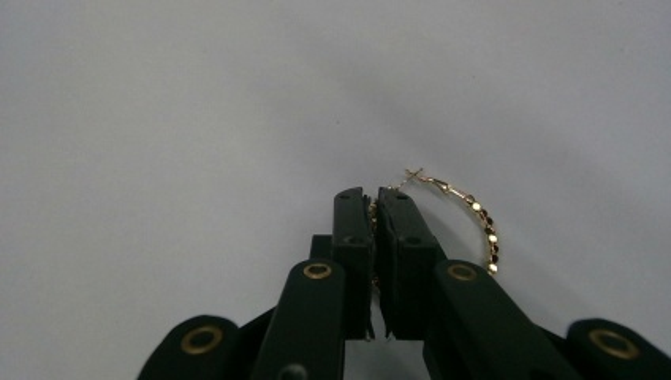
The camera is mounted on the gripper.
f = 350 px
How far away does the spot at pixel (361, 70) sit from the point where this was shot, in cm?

13.1

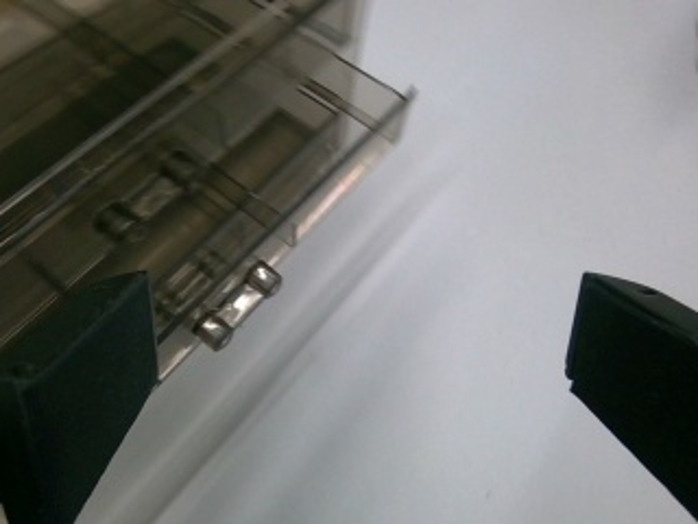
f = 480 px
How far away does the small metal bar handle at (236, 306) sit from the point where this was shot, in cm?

16.1

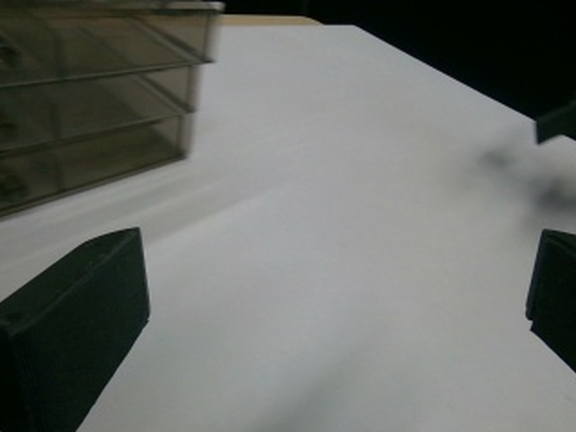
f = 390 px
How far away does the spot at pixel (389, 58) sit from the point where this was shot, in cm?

56.3

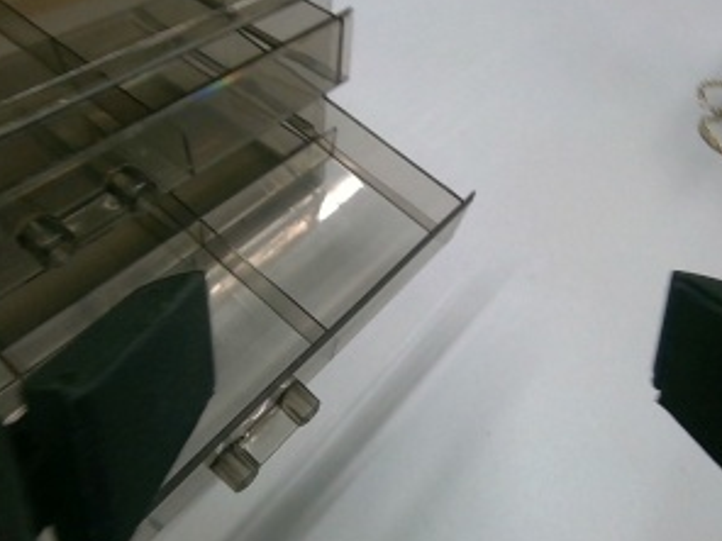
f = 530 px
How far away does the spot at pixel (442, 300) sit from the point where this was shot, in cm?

24.6

